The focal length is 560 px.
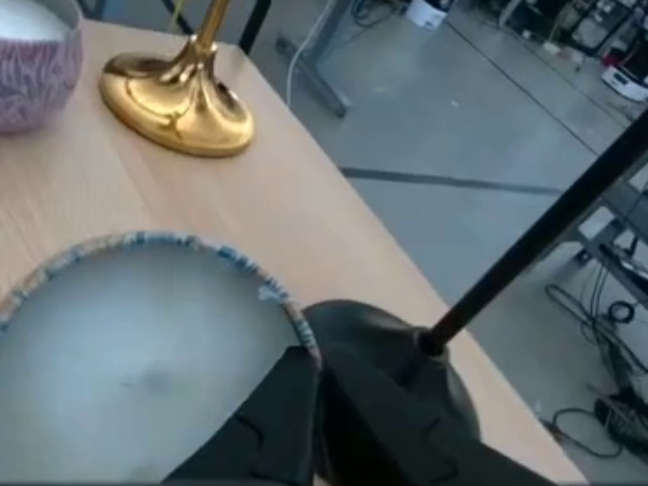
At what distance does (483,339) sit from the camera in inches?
84.86

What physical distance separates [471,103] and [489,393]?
13.741ft

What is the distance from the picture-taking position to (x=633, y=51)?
18.540ft

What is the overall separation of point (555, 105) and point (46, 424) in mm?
5431

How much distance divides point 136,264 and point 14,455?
0.135 feet

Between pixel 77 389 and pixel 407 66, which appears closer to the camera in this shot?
pixel 77 389

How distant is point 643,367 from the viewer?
8.482ft

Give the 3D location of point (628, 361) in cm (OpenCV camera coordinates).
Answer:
(127.5, 50.8, 249.3)

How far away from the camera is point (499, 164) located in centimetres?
351.6

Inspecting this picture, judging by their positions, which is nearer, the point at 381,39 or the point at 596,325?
the point at 596,325

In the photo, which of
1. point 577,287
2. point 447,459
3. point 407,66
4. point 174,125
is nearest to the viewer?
point 447,459

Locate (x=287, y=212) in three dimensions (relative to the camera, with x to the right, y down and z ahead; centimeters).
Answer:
(-1.5, -1.2, 21.9)

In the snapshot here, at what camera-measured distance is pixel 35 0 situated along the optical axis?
17.3cm

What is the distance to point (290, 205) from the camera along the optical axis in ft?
0.73

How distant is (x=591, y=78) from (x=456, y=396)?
6.38 metres

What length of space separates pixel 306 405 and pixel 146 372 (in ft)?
0.15

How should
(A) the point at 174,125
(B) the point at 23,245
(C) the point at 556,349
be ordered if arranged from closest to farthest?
1. (B) the point at 23,245
2. (A) the point at 174,125
3. (C) the point at 556,349

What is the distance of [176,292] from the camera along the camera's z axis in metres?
0.11

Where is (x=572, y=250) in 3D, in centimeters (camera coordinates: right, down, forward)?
(125.1, 4.6, 300.5)

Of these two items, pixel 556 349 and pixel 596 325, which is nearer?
pixel 556 349

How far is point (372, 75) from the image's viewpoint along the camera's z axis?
3570mm

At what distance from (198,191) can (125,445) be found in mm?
113

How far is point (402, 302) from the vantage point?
21.2 centimetres
